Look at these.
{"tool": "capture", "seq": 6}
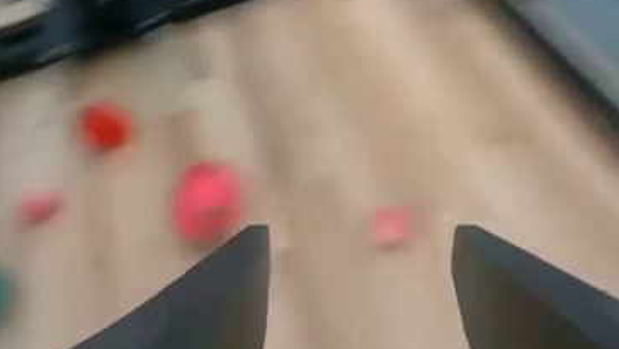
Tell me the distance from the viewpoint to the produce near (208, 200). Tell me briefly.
15.2 in, roughly.

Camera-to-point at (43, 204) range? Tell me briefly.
17.7 in.

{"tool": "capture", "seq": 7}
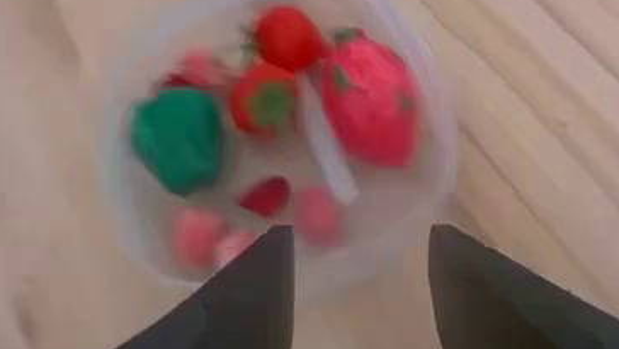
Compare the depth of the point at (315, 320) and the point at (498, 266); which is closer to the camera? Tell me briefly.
Looks like the point at (498, 266).

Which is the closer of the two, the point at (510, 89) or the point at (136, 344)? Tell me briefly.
The point at (136, 344), it seems.

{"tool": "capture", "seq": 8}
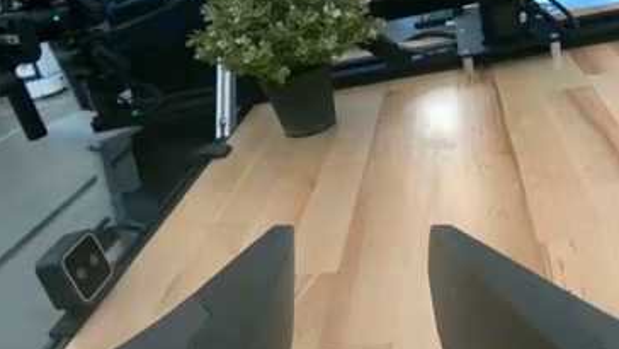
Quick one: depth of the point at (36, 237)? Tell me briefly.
Close to 100.8 in.

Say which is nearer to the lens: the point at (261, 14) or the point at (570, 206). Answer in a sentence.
The point at (570, 206) is the nearer one.

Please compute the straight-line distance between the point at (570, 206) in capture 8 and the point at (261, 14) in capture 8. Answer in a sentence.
They're about 13.2 in apart.

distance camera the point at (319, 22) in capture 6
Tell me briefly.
Estimated at 21.8 in.

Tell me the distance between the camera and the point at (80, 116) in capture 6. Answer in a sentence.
The camera is 20.7 in from the point at (80, 116) in capture 6.

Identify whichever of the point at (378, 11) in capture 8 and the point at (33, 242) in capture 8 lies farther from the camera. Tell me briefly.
The point at (33, 242) in capture 8, by depth.

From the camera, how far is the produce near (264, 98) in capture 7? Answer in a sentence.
It's about 11.1 in away.

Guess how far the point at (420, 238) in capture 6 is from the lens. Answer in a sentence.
It's about 15.4 in away.

